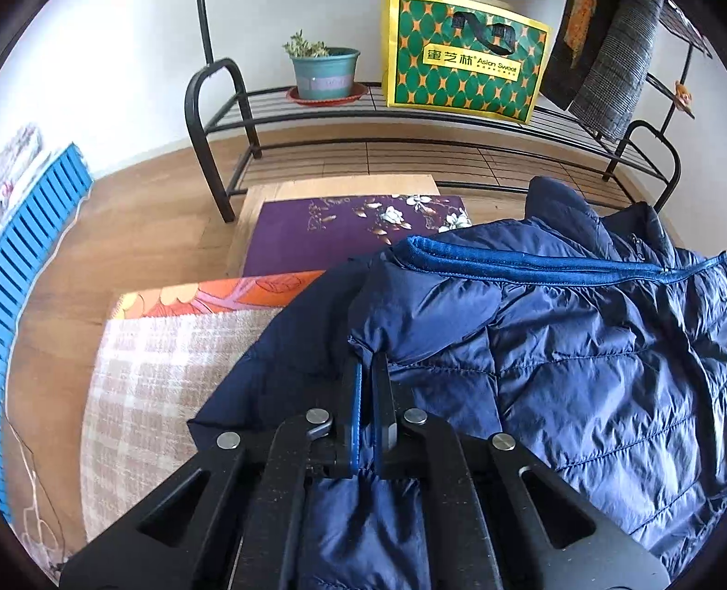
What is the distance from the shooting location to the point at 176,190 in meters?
0.746

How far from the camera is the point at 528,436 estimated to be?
0.108 metres

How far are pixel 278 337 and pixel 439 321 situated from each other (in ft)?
0.276

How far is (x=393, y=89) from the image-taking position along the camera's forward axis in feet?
1.460

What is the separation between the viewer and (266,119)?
1.572 feet

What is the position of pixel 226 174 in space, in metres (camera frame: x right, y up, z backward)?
(-0.429, 0.374, -0.758)

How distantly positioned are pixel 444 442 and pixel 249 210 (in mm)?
528

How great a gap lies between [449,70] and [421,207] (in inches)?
12.14

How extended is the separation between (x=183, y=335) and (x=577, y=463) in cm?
25.5

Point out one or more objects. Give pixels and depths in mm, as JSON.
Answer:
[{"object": "wooden floor", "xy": [141, 237], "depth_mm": 638}, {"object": "checked beige cloth", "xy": [169, 366], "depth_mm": 158}, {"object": "orange patterned sheet", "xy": [215, 297], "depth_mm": 188}, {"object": "navy puffer jacket", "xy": [570, 366], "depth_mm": 125}]

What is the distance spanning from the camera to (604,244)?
0.496 ft

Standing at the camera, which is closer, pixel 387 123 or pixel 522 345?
pixel 522 345

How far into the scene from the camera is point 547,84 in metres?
0.523

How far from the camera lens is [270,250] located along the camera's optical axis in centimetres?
35.2

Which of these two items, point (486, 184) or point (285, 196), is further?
point (486, 184)

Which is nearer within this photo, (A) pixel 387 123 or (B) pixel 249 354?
(B) pixel 249 354

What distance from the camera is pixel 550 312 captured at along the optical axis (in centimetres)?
14.1

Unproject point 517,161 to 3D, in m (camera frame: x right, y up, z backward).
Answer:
(0.529, 0.457, -0.794)
